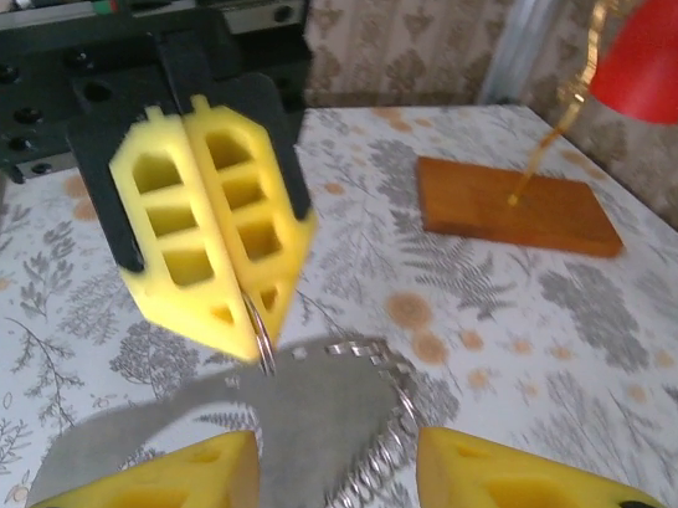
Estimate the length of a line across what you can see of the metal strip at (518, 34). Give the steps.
Physical size ≈ 6.5 cm
Edges: (504, 29), (543, 44)
Apparent size = sqrt((543 - 504)^2 + (44 - 29)^2) = 42 px
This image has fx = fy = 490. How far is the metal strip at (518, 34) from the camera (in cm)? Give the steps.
Distance = focal length * physical size / apparent size = 490 * 6.5 / 42 = 75.8 cm
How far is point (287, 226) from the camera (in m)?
0.125
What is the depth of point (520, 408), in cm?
36.0
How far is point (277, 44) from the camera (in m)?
0.154
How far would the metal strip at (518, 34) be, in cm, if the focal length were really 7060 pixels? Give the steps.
Distance = focal length * physical size / apparent size = 7060 * 6.5 / 42 = 1092.6 cm
